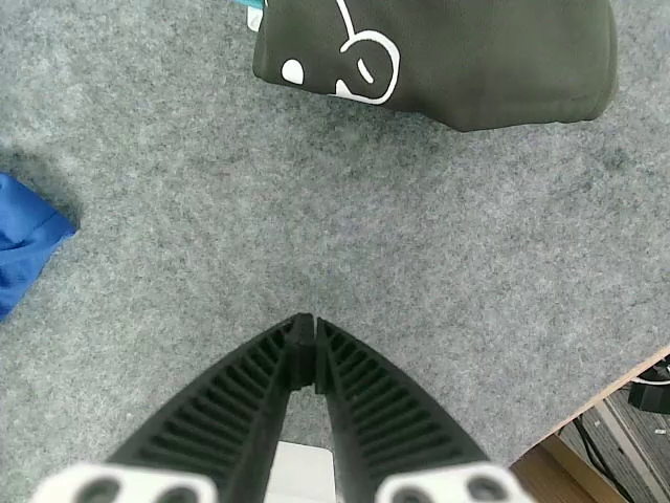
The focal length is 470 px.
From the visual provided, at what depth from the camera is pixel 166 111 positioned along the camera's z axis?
0.236 m

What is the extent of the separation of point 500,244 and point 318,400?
0.126 m

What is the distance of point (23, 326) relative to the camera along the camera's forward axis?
242 millimetres

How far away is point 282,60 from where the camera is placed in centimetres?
20.1

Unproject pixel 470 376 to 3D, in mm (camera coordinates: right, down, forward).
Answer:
(67, 67, 253)

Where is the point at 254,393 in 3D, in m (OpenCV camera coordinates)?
(-0.020, 0.031, 0.104)

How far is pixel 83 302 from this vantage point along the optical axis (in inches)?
9.54

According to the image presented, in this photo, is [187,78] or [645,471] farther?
[645,471]

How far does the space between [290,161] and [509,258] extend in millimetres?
126

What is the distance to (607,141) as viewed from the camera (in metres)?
0.247

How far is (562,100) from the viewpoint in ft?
0.633

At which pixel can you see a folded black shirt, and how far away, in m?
(461, 52), 0.186 m

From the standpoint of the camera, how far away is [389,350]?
9.84 inches

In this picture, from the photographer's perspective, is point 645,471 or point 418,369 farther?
point 645,471

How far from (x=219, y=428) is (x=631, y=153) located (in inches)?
9.85

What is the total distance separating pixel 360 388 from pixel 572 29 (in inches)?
6.40

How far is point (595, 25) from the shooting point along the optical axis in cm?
18.2
